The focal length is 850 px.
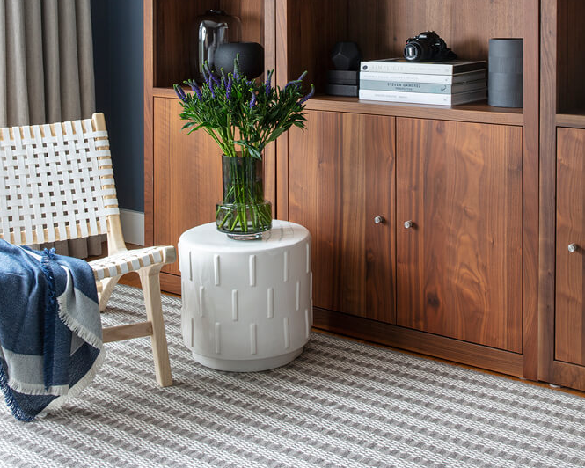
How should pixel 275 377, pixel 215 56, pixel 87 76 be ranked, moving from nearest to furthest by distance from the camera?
pixel 275 377 < pixel 215 56 < pixel 87 76

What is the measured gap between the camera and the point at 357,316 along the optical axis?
2.61m

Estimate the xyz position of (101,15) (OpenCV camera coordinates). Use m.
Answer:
(-0.79, -0.91, 3.55)

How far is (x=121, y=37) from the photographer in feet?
11.6

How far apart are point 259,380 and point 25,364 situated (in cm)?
64

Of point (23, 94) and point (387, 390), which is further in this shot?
point (23, 94)

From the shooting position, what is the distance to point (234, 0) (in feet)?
10.2

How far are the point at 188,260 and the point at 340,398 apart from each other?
1.83 feet

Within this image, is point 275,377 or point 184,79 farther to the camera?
point 184,79

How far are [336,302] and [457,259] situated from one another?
450 mm

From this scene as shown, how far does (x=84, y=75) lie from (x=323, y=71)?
113 cm

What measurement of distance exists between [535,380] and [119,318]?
132 centimetres

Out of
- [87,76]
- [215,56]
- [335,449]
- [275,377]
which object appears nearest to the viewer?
[335,449]

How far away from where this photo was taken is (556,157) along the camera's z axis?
214 centimetres

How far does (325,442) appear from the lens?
1995 millimetres

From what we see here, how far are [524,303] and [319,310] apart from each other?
0.69 m

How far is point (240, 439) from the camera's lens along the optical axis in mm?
2007

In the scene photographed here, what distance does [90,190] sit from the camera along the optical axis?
2.60 meters

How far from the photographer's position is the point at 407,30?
273cm

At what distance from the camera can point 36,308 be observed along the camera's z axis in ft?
6.57

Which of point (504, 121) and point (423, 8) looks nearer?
point (504, 121)

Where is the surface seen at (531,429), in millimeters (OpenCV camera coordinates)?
(571, 467, 2043)

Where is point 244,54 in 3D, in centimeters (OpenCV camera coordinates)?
(-15, -56, 269)
